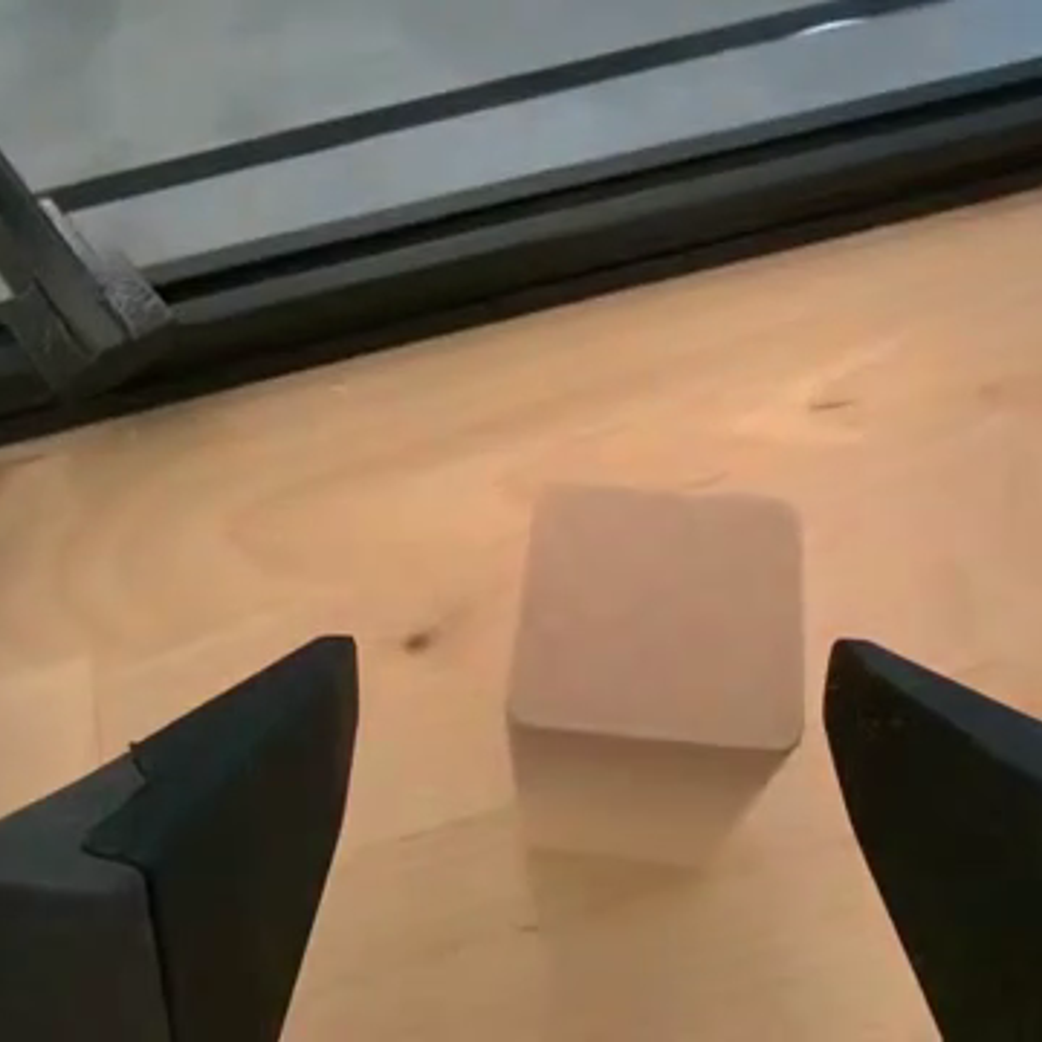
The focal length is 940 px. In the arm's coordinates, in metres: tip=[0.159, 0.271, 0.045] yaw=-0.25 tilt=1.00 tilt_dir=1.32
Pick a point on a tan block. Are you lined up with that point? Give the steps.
Tan block: at (664, 644)
Going straight down, the gripper lands at: (587, 692)
Offset right in the picture ≈ 0.008 m
Offset up in the picture ≈ -0.001 m
Picture right, in the arm's axes = (cos(yaw), sin(yaw)) = (cos(-0.25), sin(-0.25)) = (0.969, -0.247)
Picture up, in the arm's axes = (-sin(yaw), cos(yaw)) = (0.247, 0.969)
Move = offset right × picture right + offset up × picture up = 0.008 × (0.969, -0.247) + (-0.001) × (0.247, 0.969) = (0.008, -0.003) m
New position = tip + move = (0.159, 0.271) + (0.008, -0.003) = (0.167, 0.268) m
Distance to move = √(0.008² + (-0.003)²) = 0.009 m
Lined up (within 0.02 m)? 0.009 < 0.02, so yes
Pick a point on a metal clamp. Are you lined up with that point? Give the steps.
Metal clamp: at (44, 235)
Going straight down, the gripper lands at: (587, 692)
Offset right in the picture ≈ -0.098 m
Offset up in the picture ≈ 0.101 m
Picture right, in the arm's axes = (cos(yaw), sin(yaw)) = (cos(-0.25), sin(-0.25)) = (0.969, -0.247)
Picture up, in the arm's axes = (-sin(yaw), cos(yaw)) = (0.247, 0.969)
Move = offset right × picture right + offset up × picture up = -0.098 × (0.969, -0.247) + 0.101 × (0.247, 0.969) = (-0.070, 0.122) m
New position = tip + move = (0.159, 0.271) + (-0.070, 0.122) = (0.089, 0.393) m
Distance to move = √((-0.070)² + 0.122²) = 0.141 m
Lined up (within 0.02 m)? 0.141 ≥ 0.02, so no
